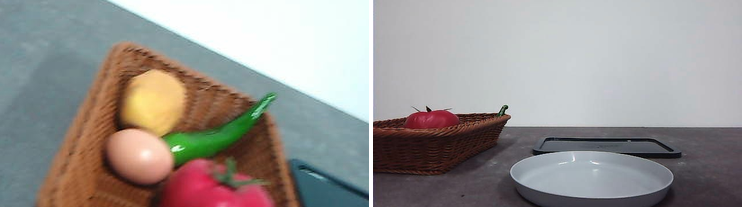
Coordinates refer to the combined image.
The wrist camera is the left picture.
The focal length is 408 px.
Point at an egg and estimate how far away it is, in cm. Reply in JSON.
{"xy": [138, 157], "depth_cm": 33.0}
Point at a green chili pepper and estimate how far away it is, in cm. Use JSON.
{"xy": [217, 137], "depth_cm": 41.6}
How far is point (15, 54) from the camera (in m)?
0.45
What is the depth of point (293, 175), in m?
0.51
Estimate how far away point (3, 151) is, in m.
0.33
